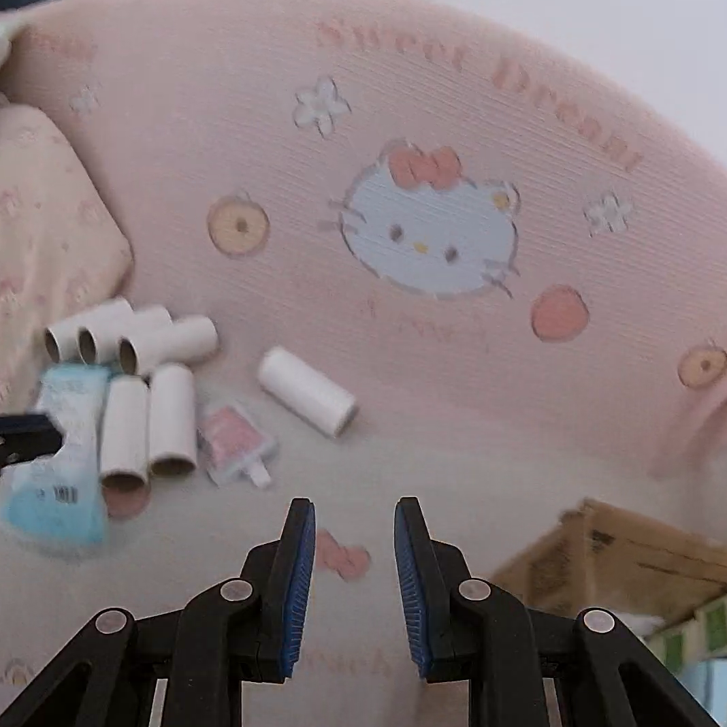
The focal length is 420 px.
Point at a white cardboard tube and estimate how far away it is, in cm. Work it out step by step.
Pixel: (305, 391)
Opposite edges: (261, 361), (349, 421)
Apparent span = √((349 − 261)² + (421 − 361)²) = 107 px
Actual span ≈ 10.5 cm
Depth = focal length × actual span / apparent span = 420 × 10.5 / 107 = 41.2 cm
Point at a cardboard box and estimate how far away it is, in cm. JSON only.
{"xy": [607, 557], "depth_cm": 20.6}
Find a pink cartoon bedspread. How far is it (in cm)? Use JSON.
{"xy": [25, 246], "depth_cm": 32.6}
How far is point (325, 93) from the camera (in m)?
0.327
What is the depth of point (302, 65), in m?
0.312
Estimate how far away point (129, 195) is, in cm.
40.2
